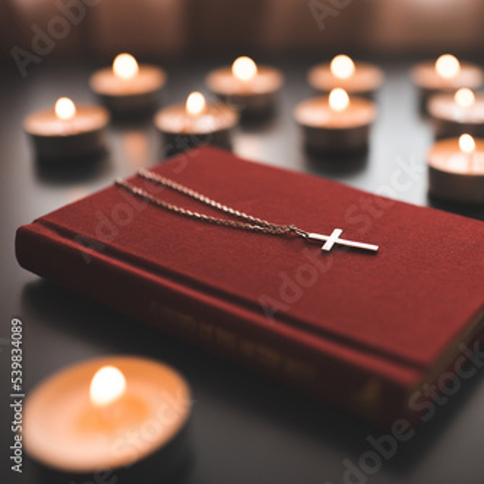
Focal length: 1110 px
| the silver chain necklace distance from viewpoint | 0.367 metres |
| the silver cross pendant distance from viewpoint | 0.346 metres |
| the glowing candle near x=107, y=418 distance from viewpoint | 0.287 metres |
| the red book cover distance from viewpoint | 0.330 metres |
